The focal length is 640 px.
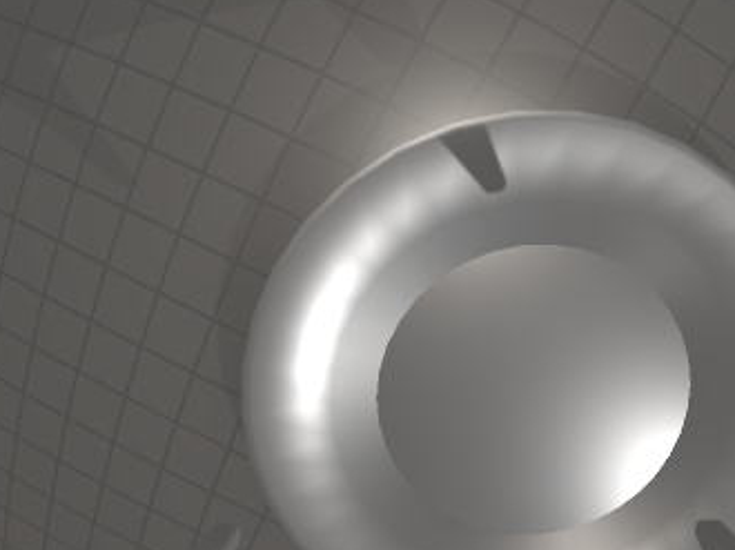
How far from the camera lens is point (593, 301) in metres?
0.186

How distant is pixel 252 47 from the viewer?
18.5 cm

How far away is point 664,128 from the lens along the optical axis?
6.90 inches

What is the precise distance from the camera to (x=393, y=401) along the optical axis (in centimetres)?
20.1

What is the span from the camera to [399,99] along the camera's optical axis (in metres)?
0.184

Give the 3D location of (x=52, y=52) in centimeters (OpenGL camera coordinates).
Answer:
(-10.7, 7.7, -19.2)

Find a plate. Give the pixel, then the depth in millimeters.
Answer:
(528, 377), 194 millimeters

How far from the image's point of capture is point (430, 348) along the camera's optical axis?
195 mm

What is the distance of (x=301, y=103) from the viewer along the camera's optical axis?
0.614ft

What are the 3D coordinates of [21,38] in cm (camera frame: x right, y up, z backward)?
(-12.0, 8.4, -19.2)

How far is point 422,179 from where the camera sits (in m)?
0.171
